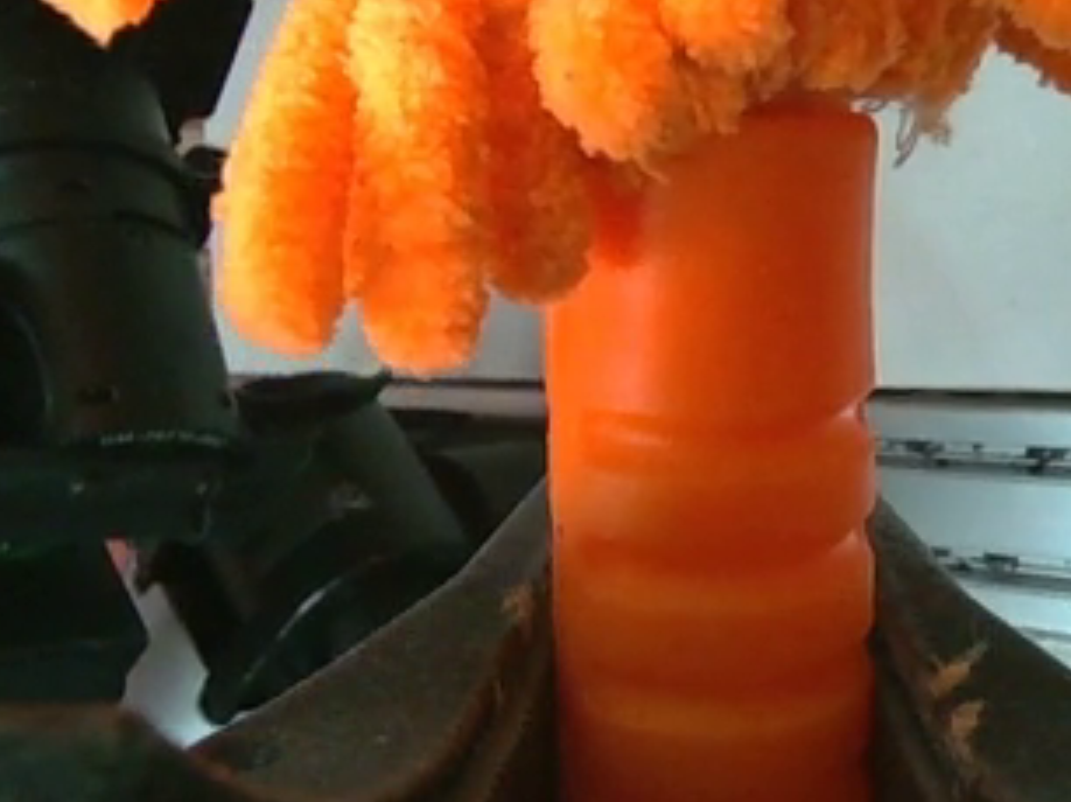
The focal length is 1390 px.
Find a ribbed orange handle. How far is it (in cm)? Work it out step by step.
Position in the image: (715, 341)
Edge pixels: (558, 639), (862, 639)
Size in the image = 862 - 558 = 304 px
Physical size: about 2.2 cm
Distance from the camera = focal length * physical size / size in the image = 1390 * 2.2 / 304 = 10.1 cm
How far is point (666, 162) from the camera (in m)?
0.090
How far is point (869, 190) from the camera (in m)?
0.101
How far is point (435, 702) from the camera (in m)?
0.085
